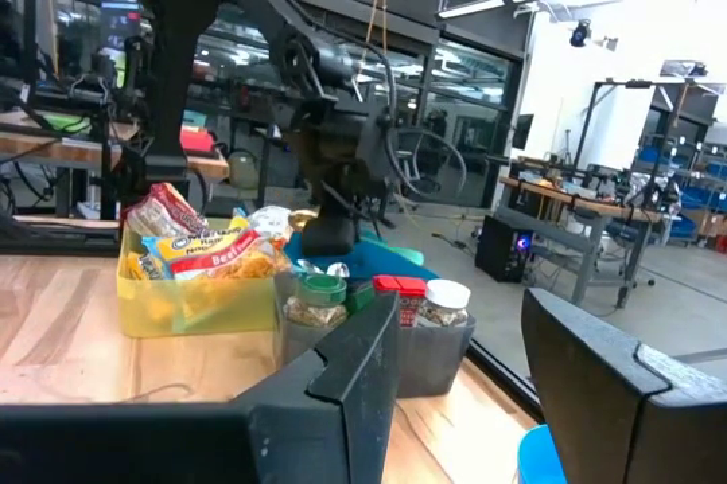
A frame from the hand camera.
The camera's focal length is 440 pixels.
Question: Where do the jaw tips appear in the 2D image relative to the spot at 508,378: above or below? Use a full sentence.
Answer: The jaw tips appear above the spot at 508,378 in the 2D image.

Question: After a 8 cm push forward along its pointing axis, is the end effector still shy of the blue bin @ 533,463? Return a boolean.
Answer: true

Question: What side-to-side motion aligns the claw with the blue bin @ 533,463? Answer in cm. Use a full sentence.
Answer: The side offset from the fingertips to the blue bin @ 533,463 works out to 7.1 cm right.

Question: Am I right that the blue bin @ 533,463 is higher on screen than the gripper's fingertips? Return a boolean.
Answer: False.

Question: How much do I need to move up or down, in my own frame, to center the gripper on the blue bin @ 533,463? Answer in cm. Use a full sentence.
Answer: Aligning the fingers with the blue bin @ 533,463, as seen in the wrist camera, takes a vertical move of 22.9 cm down.

